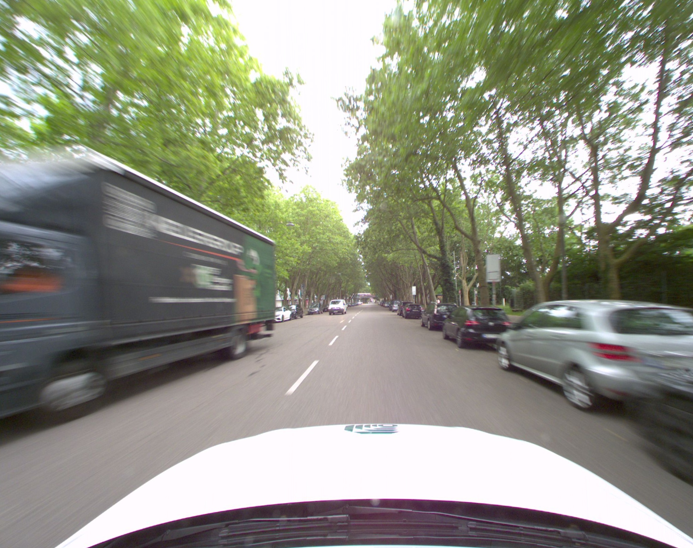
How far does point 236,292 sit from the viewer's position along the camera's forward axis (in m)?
9.22

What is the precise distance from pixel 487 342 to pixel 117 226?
394 inches

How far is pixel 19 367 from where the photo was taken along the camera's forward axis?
408 centimetres

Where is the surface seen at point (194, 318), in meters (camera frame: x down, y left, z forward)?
(0.98, 3.31, 7.34)

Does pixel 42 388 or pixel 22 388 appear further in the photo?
pixel 42 388

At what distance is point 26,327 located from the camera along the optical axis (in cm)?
418

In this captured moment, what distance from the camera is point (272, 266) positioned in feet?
39.7

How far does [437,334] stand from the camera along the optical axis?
14.8m

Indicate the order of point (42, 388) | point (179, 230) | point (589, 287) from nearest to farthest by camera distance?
1. point (42, 388)
2. point (179, 230)
3. point (589, 287)

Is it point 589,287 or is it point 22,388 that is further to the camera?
point 589,287

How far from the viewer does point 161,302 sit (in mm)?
6231

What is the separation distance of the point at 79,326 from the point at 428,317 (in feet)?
51.5

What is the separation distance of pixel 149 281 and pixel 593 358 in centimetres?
715

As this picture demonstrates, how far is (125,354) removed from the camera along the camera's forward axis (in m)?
5.85

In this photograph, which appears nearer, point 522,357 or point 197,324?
point 522,357

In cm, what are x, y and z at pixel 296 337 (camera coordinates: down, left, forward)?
(275, 214, 1417)

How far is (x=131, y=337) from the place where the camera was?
5.53 metres

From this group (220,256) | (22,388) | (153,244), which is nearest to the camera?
(22,388)

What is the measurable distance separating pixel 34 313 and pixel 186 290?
280 centimetres

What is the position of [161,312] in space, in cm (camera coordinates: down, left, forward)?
(73, 342, 630)

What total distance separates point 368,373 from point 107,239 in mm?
5209

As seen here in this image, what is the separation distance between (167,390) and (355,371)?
3613 mm

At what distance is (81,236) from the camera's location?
5.66m
